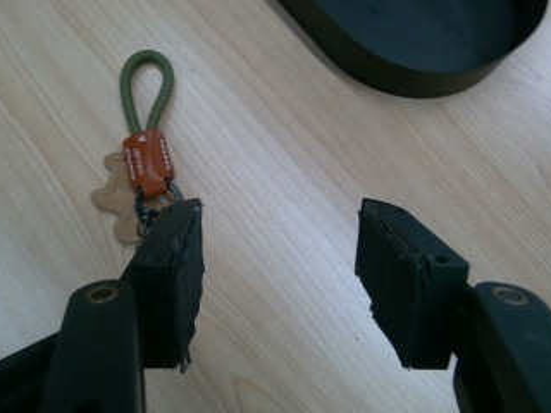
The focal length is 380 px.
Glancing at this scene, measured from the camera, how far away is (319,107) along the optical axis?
0.813 ft

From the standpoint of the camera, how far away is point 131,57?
9.32 inches

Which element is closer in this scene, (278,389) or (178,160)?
(278,389)

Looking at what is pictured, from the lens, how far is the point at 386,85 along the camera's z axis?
0.811 ft

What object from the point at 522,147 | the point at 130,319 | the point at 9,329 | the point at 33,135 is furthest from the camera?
the point at 522,147

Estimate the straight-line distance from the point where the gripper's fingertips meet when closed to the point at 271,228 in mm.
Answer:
113

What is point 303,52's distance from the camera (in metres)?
0.257

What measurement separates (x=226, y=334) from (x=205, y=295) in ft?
0.081

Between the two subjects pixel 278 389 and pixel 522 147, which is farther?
pixel 522 147

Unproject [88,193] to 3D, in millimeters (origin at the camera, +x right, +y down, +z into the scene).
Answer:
(-114, -8, 220)

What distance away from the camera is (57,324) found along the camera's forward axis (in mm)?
200

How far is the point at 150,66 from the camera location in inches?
9.61

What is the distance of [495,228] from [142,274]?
9.14 inches

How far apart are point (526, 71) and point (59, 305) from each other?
33.7 centimetres

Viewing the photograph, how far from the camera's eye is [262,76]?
9.83 inches

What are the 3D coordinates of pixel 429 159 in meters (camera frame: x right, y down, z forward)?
(0.098, -0.030, 0.246)

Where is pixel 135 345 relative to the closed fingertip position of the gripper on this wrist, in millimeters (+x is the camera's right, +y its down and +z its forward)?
(-22, 14, -58)

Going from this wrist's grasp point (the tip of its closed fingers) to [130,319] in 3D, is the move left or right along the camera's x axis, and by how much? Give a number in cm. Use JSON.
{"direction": "left", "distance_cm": 2.5}

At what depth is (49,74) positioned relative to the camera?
0.236m

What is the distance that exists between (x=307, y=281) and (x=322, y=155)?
7.9cm

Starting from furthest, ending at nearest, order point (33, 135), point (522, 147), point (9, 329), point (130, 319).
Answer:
point (522, 147)
point (33, 135)
point (9, 329)
point (130, 319)

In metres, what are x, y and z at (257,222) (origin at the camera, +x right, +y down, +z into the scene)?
(-0.011, 0.010, 0.225)

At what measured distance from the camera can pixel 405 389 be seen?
210 millimetres

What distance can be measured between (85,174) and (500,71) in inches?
11.20

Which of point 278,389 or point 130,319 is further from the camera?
point 278,389

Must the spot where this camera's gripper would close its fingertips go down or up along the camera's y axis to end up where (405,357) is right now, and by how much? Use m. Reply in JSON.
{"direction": "down", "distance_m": 0.024}

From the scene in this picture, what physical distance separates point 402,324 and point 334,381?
148 mm
